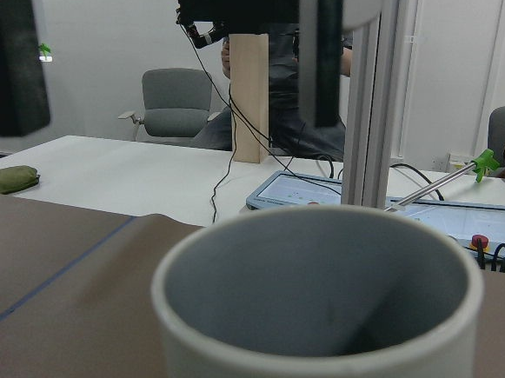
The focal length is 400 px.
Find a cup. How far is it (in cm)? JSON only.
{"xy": [311, 291], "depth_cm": 14.5}
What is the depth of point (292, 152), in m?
1.496
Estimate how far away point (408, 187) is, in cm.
111.2
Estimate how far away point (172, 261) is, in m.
0.115
